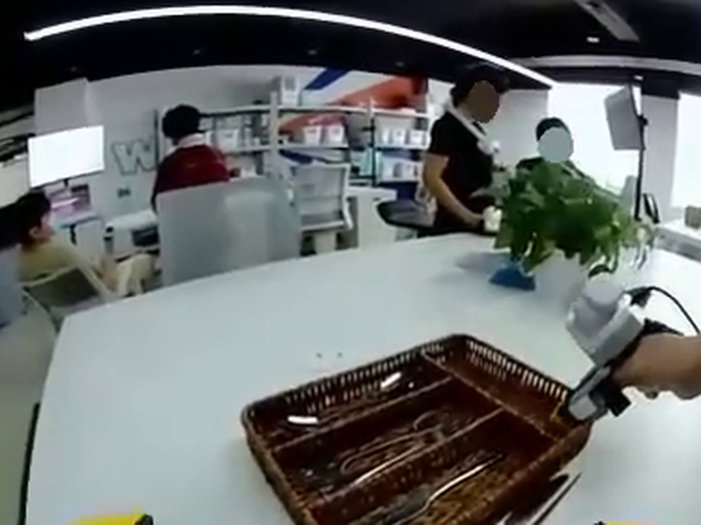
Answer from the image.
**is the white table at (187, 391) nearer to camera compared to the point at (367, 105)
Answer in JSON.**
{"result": true}

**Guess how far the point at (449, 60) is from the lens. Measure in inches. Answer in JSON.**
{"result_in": 229}

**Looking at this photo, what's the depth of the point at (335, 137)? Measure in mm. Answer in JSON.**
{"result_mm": 5739}

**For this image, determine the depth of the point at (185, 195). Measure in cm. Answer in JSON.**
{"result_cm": 121}

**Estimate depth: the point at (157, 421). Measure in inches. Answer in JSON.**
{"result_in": 18}

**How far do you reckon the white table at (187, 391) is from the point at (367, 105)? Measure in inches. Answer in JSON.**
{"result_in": 239}

